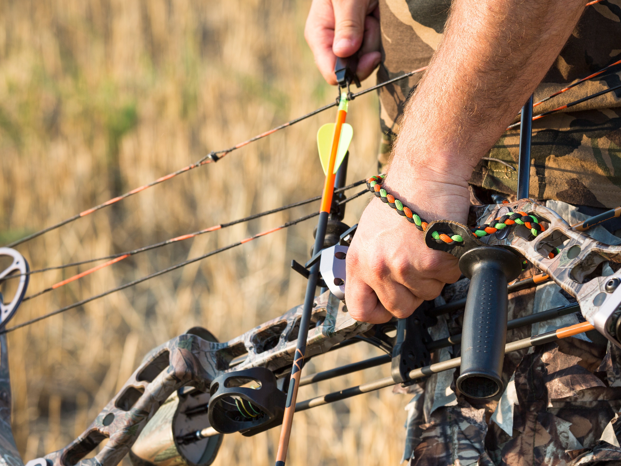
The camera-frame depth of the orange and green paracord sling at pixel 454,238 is 76.9 cm.
